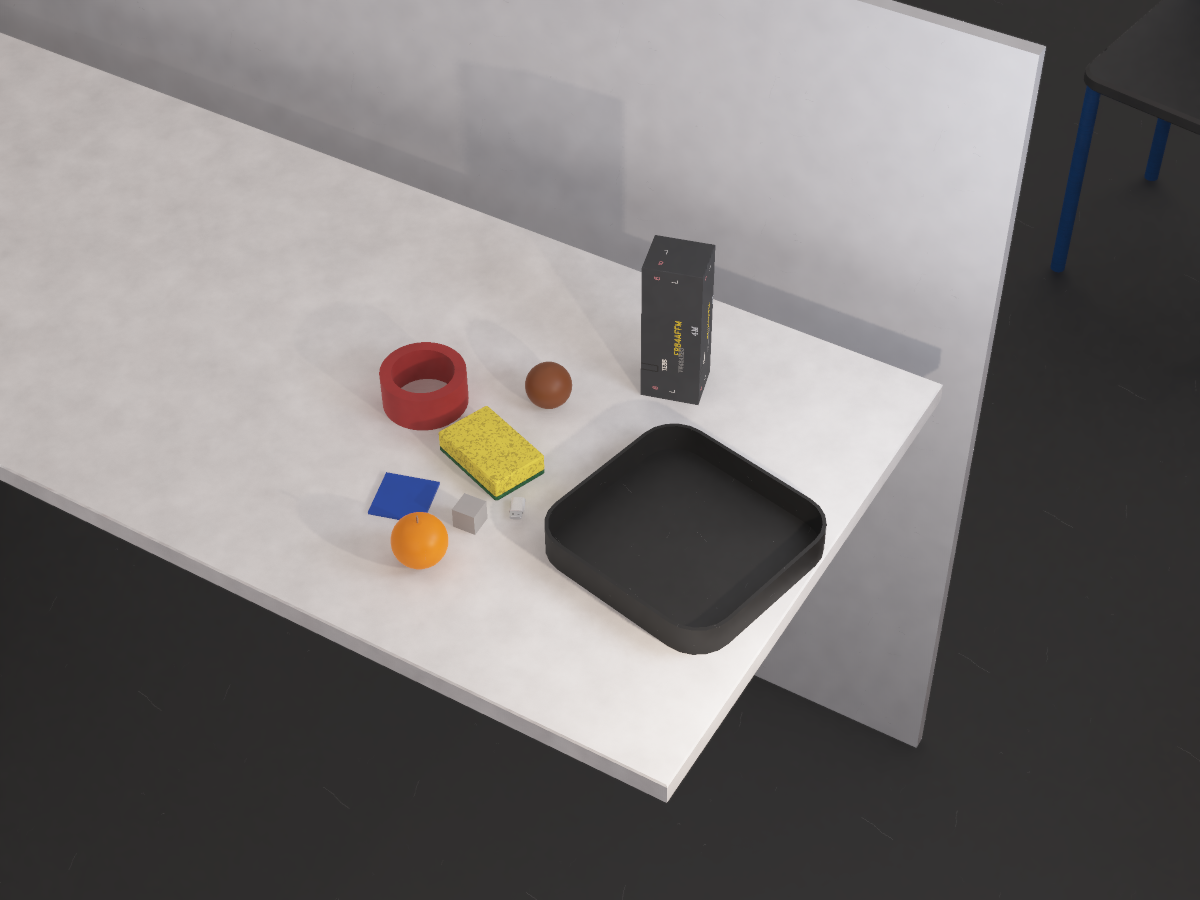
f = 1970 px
Camera distance of the sponge @ 491,453, in cm?
227
How far is the box @ 676,319 from me, looking through this camera, in cm?
228
How far into the scene is the spot at pixel 52,291, counting from the camera, in cm?
252
